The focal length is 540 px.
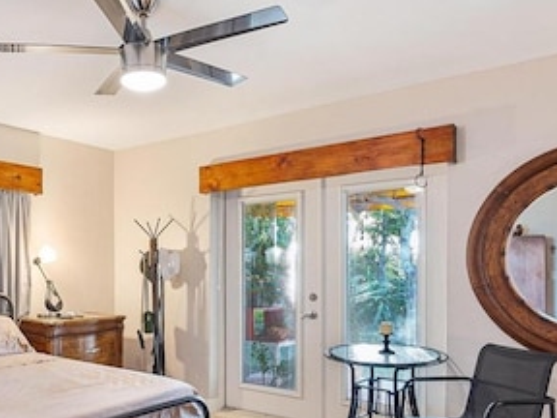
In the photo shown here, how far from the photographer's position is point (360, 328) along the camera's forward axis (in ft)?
14.3

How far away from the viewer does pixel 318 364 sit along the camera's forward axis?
446cm

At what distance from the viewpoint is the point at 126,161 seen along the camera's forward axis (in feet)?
18.0

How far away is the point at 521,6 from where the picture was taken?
122 inches

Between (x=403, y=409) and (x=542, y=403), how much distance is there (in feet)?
4.03

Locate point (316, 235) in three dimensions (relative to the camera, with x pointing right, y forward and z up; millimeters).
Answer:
(269, 4550, -231)

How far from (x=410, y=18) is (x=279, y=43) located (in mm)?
675

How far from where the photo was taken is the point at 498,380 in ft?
11.1

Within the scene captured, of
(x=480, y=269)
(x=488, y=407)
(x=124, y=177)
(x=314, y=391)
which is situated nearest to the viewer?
(x=488, y=407)

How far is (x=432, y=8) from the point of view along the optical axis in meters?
3.02

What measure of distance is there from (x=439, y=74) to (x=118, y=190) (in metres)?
3.14

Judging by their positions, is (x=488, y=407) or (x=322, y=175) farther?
(x=322, y=175)

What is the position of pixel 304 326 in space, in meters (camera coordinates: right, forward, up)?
(0.19, 4.55, -0.98)

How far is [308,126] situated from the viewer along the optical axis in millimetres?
4545

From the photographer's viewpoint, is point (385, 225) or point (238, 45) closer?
point (238, 45)

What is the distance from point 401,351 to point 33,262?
10.3ft

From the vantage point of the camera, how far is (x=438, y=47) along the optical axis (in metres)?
3.52

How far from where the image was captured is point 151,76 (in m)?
2.48

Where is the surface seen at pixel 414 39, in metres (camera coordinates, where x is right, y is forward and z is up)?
(0.71, 3.38, 0.92)

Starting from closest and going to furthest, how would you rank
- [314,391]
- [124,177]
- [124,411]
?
[124,411], [314,391], [124,177]

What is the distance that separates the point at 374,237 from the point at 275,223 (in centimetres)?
86

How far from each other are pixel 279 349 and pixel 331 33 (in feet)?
8.67
